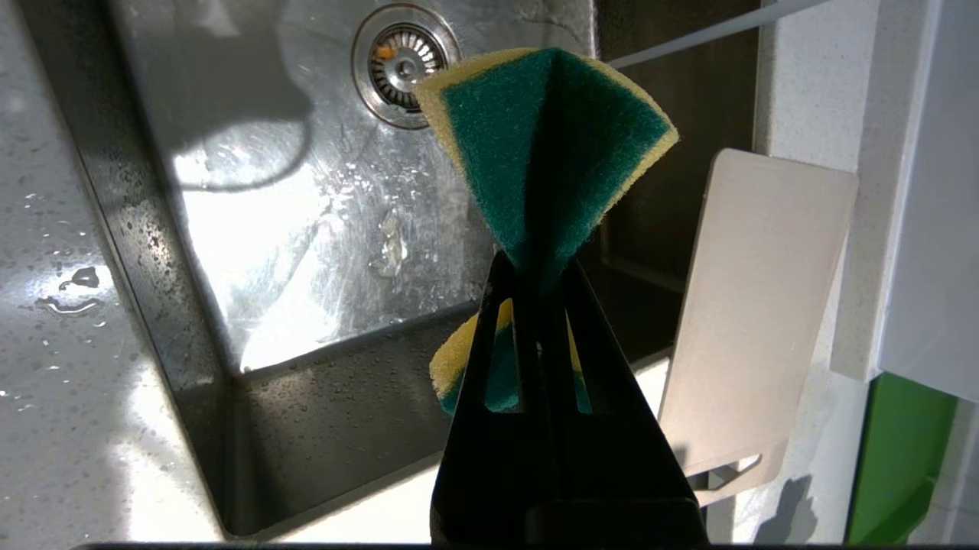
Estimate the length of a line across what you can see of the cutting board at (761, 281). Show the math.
Real size ≈ 37.0 cm
Edge pixels: (710, 504), (789, 160)
Size in the image = √((789 - 710)² + (504 - 160)²) = 353 px
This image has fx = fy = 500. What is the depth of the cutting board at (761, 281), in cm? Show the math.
Distance = focal length · real size / size in the image = 500 · 37.0 / 353 = 52.4 cm
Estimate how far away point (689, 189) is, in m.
0.537
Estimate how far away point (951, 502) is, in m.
0.892
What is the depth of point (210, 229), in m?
0.437
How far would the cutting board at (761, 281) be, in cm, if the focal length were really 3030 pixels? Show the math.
Distance = focal length · real size / size in the image = 3030 · 37.0 / 353 = 317.6 cm
